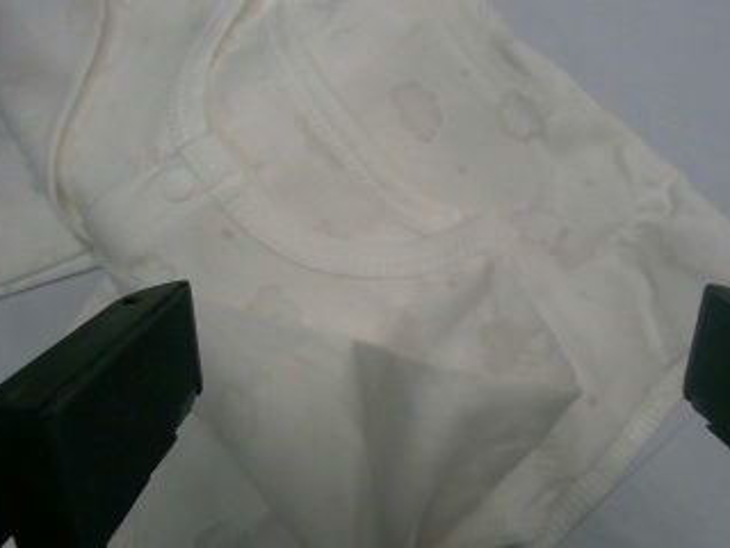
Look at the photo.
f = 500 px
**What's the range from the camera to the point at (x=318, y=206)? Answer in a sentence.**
I'd say 15.8 cm.

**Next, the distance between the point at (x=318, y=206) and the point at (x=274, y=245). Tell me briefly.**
Roughly 1.9 cm.

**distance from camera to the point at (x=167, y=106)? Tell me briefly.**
Close to 17.2 cm.

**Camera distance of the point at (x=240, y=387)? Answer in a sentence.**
I'd estimate 13.6 cm.

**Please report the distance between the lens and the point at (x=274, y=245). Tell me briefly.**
Around 15.3 cm.

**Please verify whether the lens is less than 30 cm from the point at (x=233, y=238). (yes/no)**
yes

